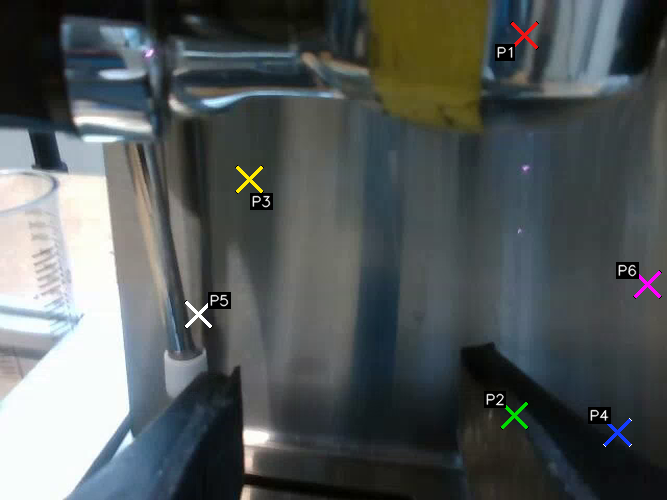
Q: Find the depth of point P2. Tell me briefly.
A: Close to 0.092m.
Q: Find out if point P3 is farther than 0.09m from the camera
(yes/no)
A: Yes.
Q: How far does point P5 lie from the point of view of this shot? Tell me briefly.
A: Maybe 0.194m.
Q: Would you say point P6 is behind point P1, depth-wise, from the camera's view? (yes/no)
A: Yes.
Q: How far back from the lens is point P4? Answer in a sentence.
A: It's roughly 0.192m from the lens.
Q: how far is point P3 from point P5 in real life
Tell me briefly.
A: approx 0.047m
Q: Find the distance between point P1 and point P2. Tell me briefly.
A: Best guess: 0.052m.
